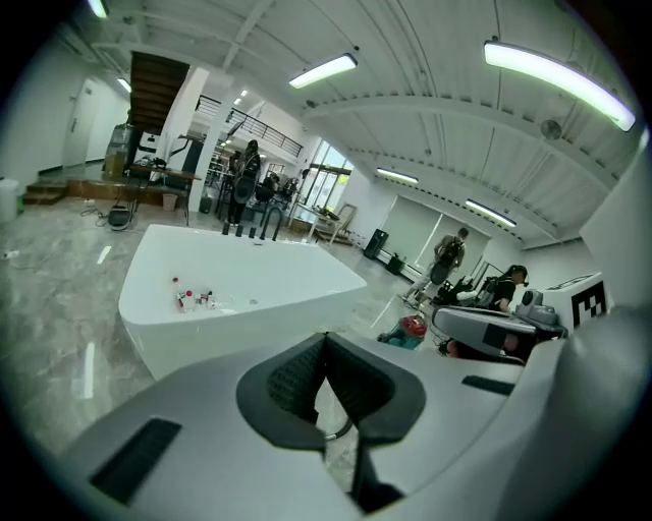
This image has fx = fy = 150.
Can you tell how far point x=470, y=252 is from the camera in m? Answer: 3.32 m
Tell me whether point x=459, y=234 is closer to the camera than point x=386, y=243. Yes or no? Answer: yes
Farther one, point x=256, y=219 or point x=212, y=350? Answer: point x=256, y=219
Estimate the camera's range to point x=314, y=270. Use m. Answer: 1.18 m
